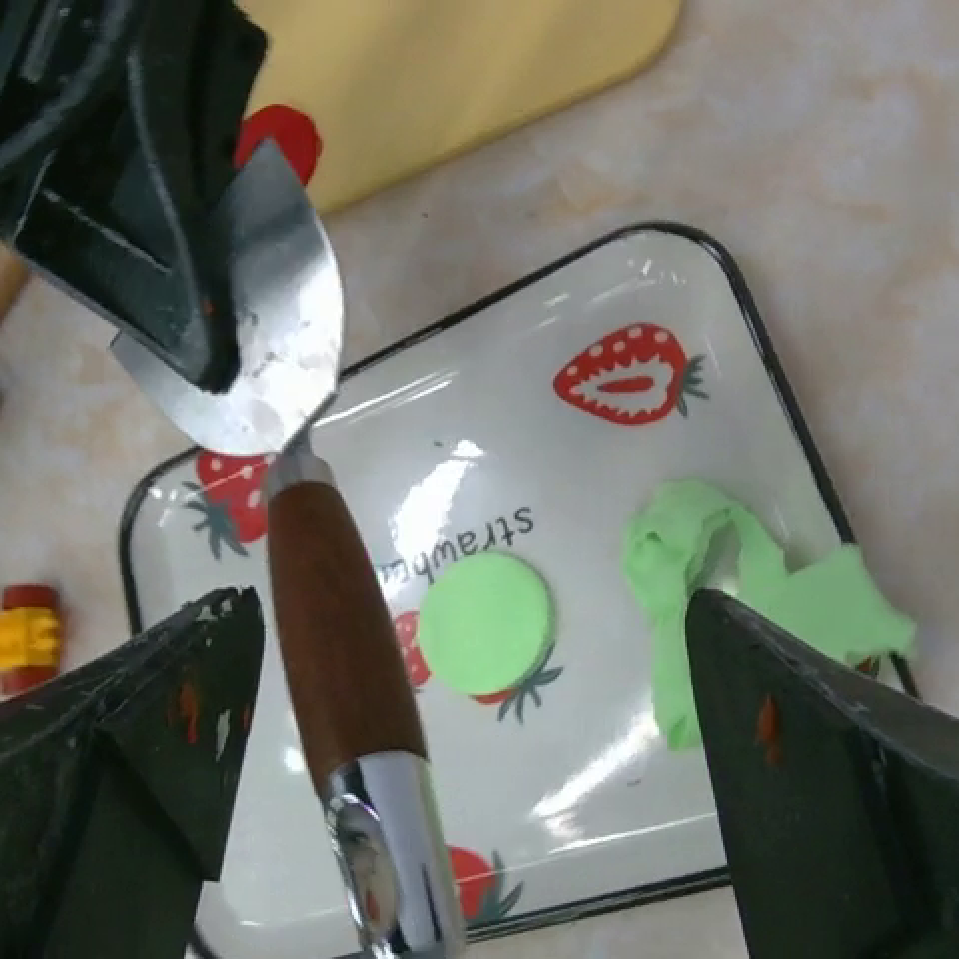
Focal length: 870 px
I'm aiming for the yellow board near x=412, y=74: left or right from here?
left
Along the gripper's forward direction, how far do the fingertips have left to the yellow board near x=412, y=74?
38.7 centimetres
